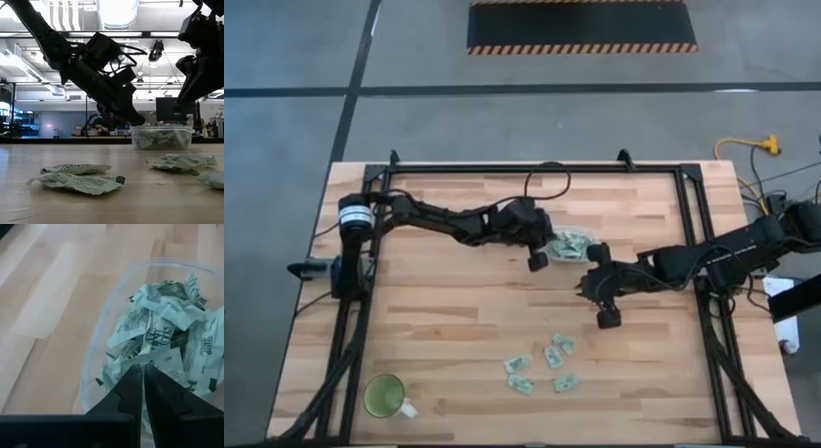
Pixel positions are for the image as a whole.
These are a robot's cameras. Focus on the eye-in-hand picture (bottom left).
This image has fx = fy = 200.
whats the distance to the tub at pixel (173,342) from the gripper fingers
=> Roughly 36 mm.
